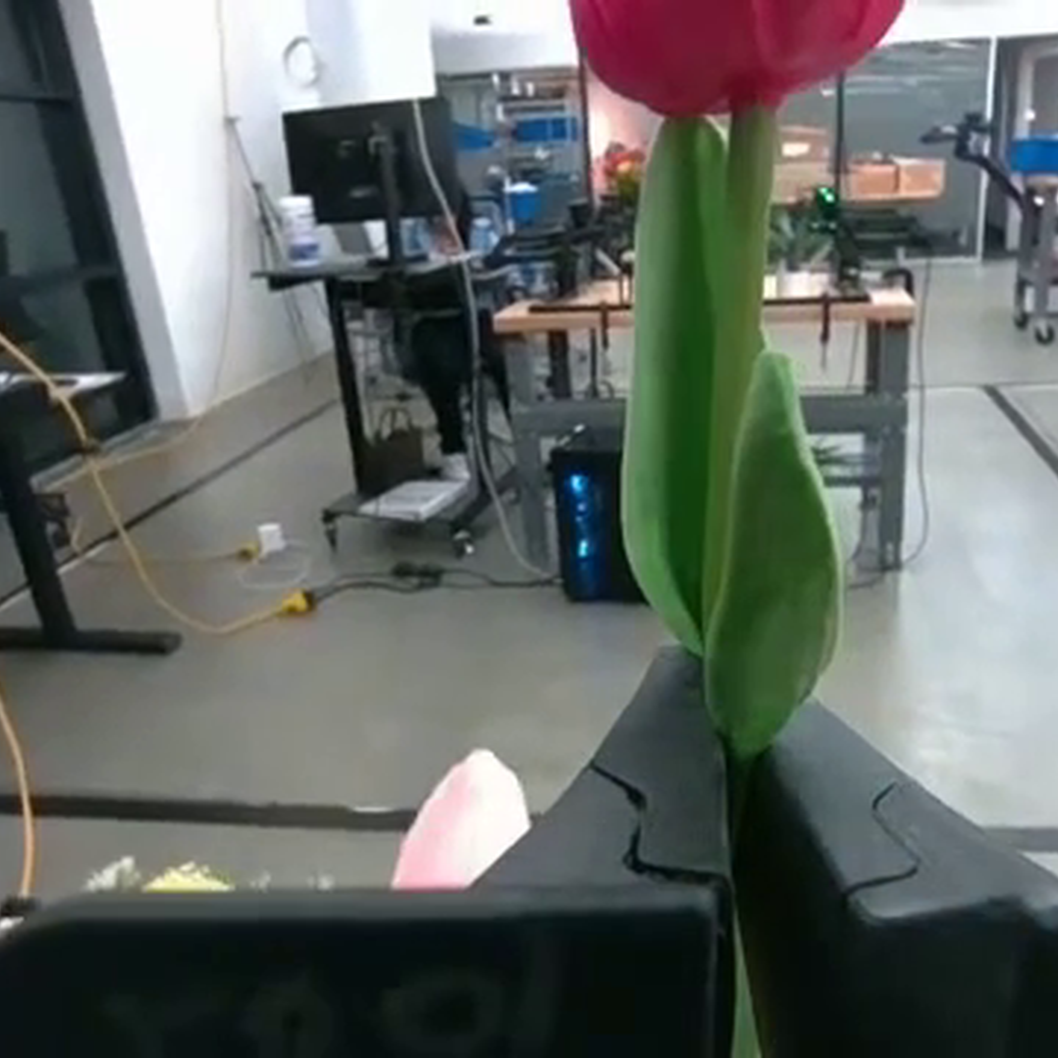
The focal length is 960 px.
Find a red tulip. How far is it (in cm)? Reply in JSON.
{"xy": [697, 57], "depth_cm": 8.4}
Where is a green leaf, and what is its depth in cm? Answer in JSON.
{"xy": [683, 177], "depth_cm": 9.1}
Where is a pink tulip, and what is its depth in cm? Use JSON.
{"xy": [474, 818], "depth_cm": 19.3}
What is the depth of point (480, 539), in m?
3.477
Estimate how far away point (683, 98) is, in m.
0.090
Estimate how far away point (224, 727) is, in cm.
242.2
